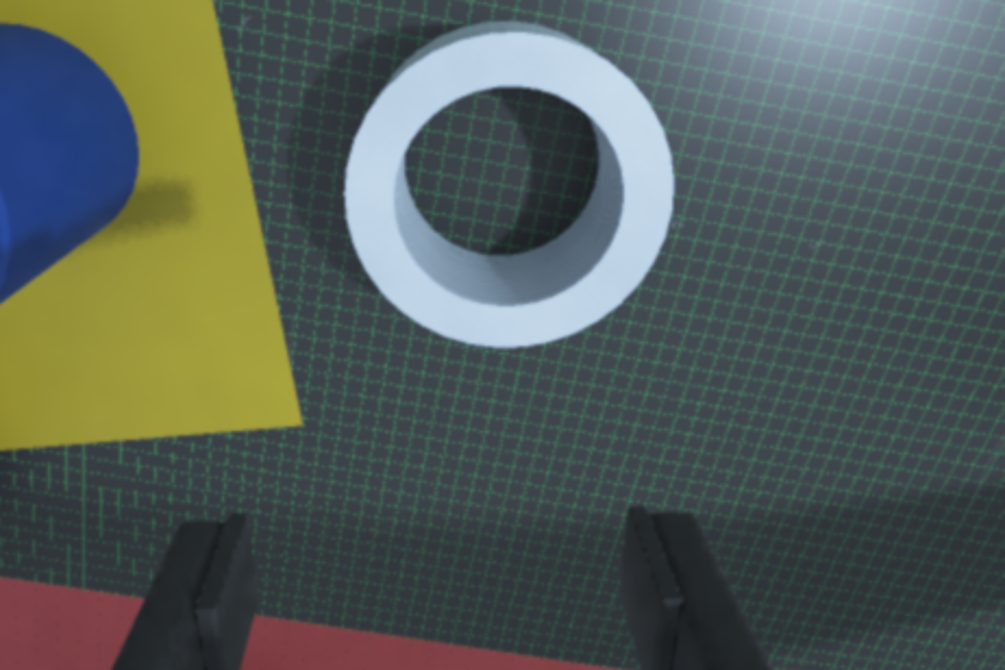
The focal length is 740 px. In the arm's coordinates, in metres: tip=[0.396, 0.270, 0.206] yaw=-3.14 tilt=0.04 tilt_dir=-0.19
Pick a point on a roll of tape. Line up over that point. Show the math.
Roll of tape: at (547, 273)
Spot straight below the gripper: (455, 160)
Offset right in the image ≈ 0.034 m
Offset up in the image ≈ -0.036 m
Image right, in the arm's axes = (cos(yaw), sin(yaw)) = (cos(-3.14), sin(-3.14)) = (-1.000, -0.002)
Image up, in the arm's axes = (-sin(yaw), cos(yaw)) = (0.002, -1.000)
Move = offset right × image right + offset up × image up = 0.034 × (-1.000, -0.002) + (-0.036) × (0.002, -1.000) = (-0.034, 0.036) m
New position = tip + move = (0.396, 0.270) + (-0.034, 0.036) = (0.362, 0.306) m
Length of the move = √((-0.034)² + 0.036²) = 0.050 m
Already lined up (within 0.02 m)? 0.050 ≥ 0.02, so no
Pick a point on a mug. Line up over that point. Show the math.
Mug: at (25, 149)
Spot straight below the gripper: (455, 160)
Offset right in the image ≈ -0.125 m
Offset up in the image ≈ 0.021 m
Image right, in the arm's axes = (cos(yaw), sin(yaw)) = (cos(-3.14), sin(-3.14)) = (-1.000, -0.002)
Image up, in the arm's axes = (-sin(yaw), cos(yaw)) = (0.002, -1.000)
Move = offset right × image right + offset up × image up = -0.125 × (-1.000, -0.002) + 0.021 × (0.002, -1.000) = (0.125, -0.021) m
New position = tip + move = (0.396, 0.270) + (0.125, -0.021) = (0.521, 0.249) m
Length of the move = √(0.125² + (-0.021)²) = 0.127 m
Already lined up (within 0.02 m)? 0.127 ≥ 0.02, so no
